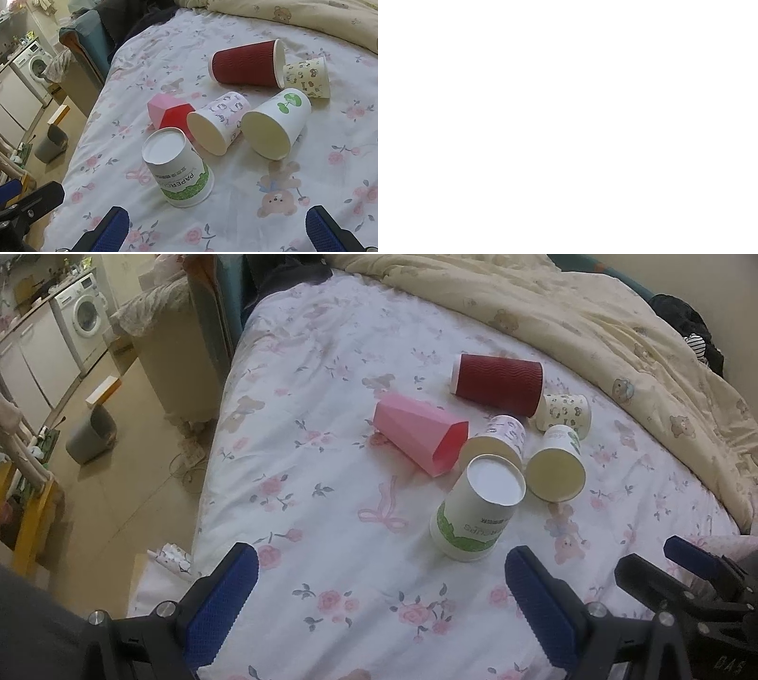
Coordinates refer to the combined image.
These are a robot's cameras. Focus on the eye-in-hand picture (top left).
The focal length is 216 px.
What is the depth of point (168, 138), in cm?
23.0
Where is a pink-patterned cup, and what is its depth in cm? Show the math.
Pixel: (220, 125)
Opposite edges: (211, 101), (232, 141)
Apparent size = √((232 - 211)² + (141 - 101)²) = 45 px
Physical size ≈ 5.8 cm
Distance = focal length × physical size / apparent size = 216 × 5.8 / 45 = 27.8 cm
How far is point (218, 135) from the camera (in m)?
0.262
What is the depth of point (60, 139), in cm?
126.8
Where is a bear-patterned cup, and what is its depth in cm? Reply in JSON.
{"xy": [308, 77], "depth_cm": 28.4}
